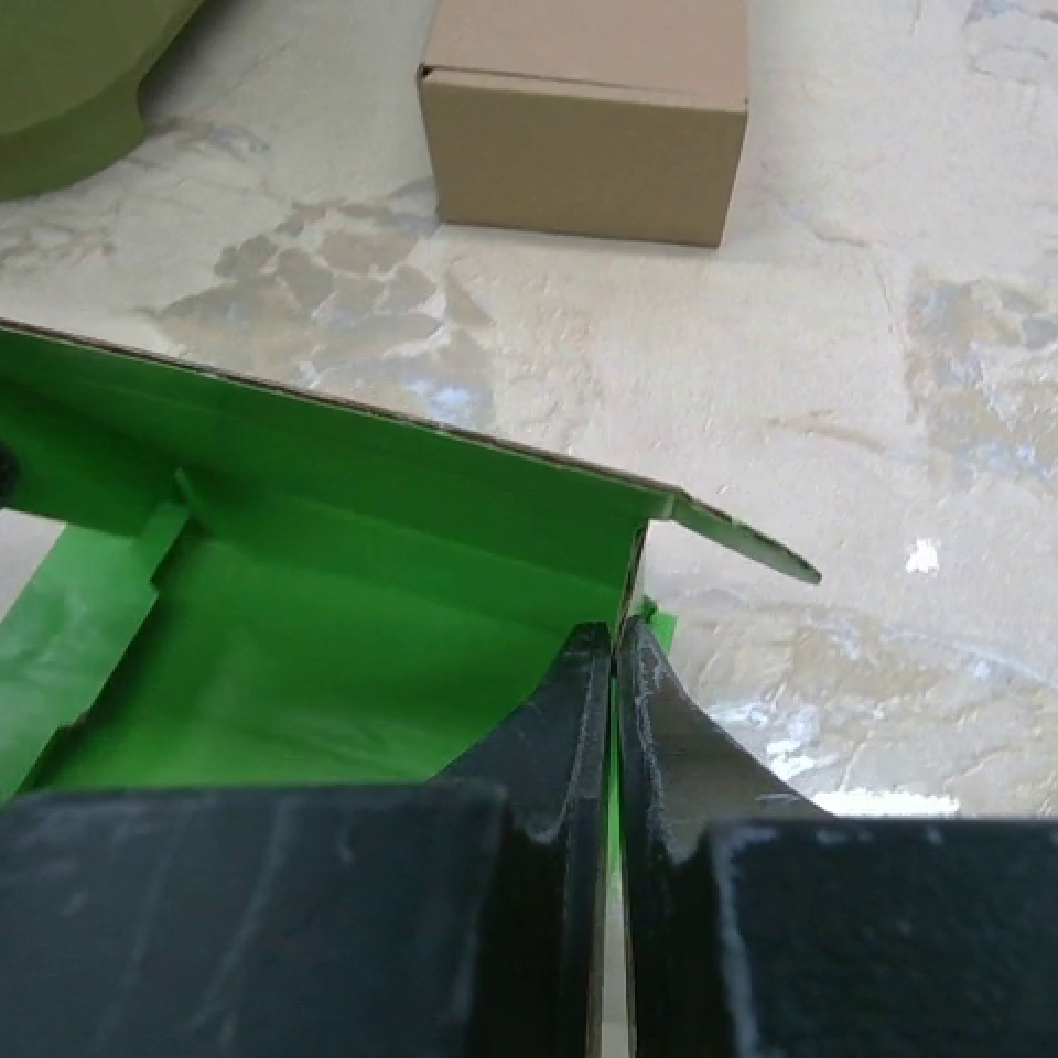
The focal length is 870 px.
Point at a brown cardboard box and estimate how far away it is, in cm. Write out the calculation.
Position in the image: (580, 115)
Edges: (426, 122), (746, 122)
Size in the image = 746 - 426 = 320 px
Actual size: about 9.0 cm
Depth = focal length * actual size / size in the image = 870 * 9.0 / 320 = 24.5 cm
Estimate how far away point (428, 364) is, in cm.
25.3
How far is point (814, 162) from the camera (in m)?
0.305
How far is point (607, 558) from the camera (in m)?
0.169
